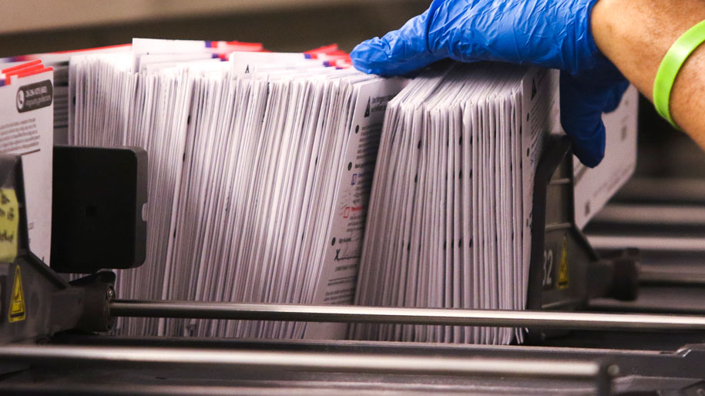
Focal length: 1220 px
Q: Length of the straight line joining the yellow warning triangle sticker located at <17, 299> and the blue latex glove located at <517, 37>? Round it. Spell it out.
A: thirty centimetres
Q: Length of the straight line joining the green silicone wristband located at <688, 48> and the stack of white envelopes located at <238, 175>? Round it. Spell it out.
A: twenty-six centimetres
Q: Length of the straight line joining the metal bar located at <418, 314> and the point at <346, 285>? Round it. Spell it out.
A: eleven centimetres
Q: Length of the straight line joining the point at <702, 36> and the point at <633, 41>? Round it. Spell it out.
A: four centimetres
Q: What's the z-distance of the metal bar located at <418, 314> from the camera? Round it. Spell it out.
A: sixty-one centimetres
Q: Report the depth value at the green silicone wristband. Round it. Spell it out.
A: fifty-nine centimetres
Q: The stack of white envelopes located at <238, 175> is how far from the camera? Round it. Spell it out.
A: sixty-eight centimetres
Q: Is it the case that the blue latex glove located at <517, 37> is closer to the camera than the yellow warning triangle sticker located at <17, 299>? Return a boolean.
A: false
